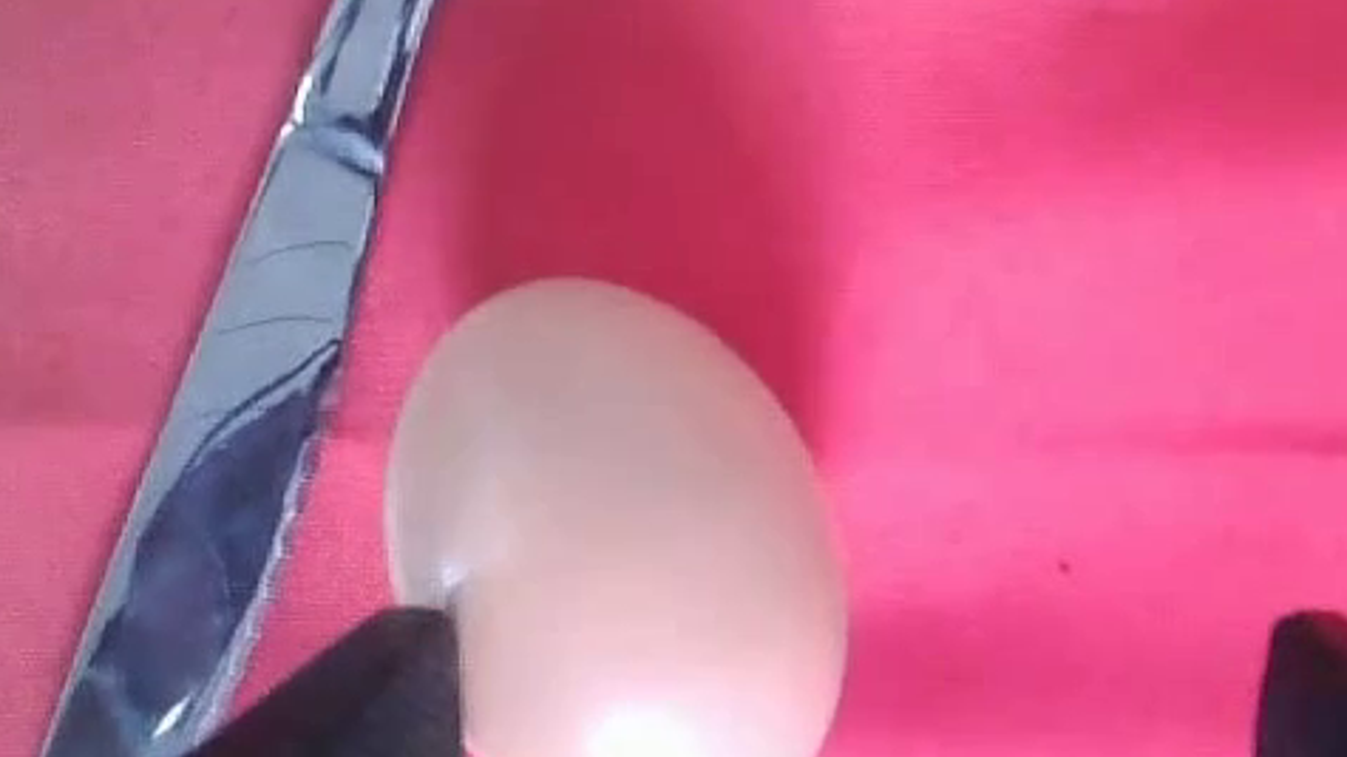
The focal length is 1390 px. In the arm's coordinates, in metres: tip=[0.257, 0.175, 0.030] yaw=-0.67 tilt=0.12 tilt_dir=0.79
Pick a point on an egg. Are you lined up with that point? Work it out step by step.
Egg: at (616, 565)
Spot straight below the gripper: (862, 594)
Gap right in the image: about -0.023 m
Gap up in the image: about 0.008 m
Image right, in the arm's axes = (cos(yaw), sin(yaw)) = (cos(-0.67), sin(-0.67)) = (0.784, -0.621)
Image up, in the arm's axes = (-sin(yaw), cos(yaw)) = (0.621, 0.784)
Move = gap right * image right + gap up * image up = -0.023 * (0.784, -0.621) + 0.008 * (0.621, 0.784) = (-0.013, 0.021) m
Goal = tip + move = (0.257, 0.175) + (-0.013, 0.021) = (0.244, 0.196) m
Distance to move = sqrt((-0.013)^2 + 0.021^2) = 0.025 m
Lined up (within 0.02 m)? 0.025 >= 0.02, so no
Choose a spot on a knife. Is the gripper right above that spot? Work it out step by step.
Knife: at (293, 293)
Spot straight below the gripper: (862, 594)
Gap right in the image: about -0.062 m
Gap up in the image: about 0.026 m
Image right, in the arm's axes = (cos(yaw), sin(yaw)) = (cos(-0.67), sin(-0.67)) = (0.784, -0.621)
Image up, in the arm's axes = (-sin(yaw), cos(yaw)) = (0.621, 0.784)
Move = gap right * image right + gap up * image up = -0.062 * (0.784, -0.621) + 0.026 * (0.621, 0.784) = (-0.032, 0.059) m
Goal = tip + move = (0.257, 0.175) + (-0.032, 0.059) = (0.225, 0.234) m
Distance to move = sqrt((-0.032)^2 + 0.059^2) = 0.067 m
Lined up (within 0.02 m)? 0.067 >= 0.02, so no
